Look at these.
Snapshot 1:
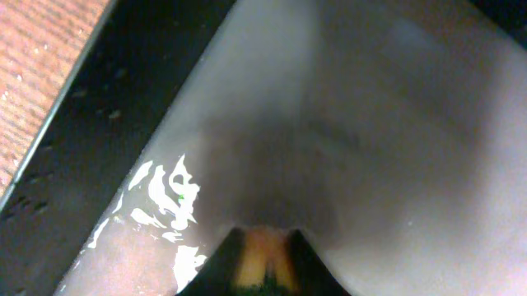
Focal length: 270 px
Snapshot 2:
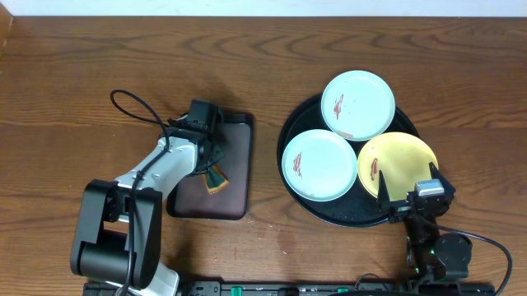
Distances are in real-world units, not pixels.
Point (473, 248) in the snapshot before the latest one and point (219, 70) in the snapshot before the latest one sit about 117 millimetres from each other.
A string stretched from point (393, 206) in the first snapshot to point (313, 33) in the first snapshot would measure 69 millimetres.
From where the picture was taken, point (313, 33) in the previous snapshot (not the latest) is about 87 millimetres away.
